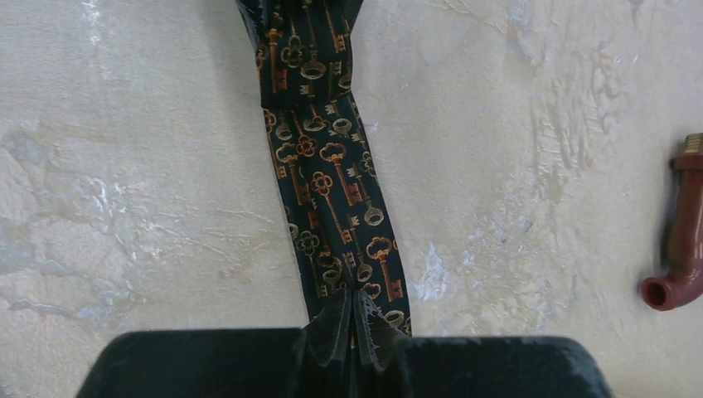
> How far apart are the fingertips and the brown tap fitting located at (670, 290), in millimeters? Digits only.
205
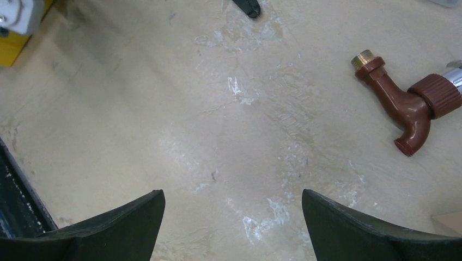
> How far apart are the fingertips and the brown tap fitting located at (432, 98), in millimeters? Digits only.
194
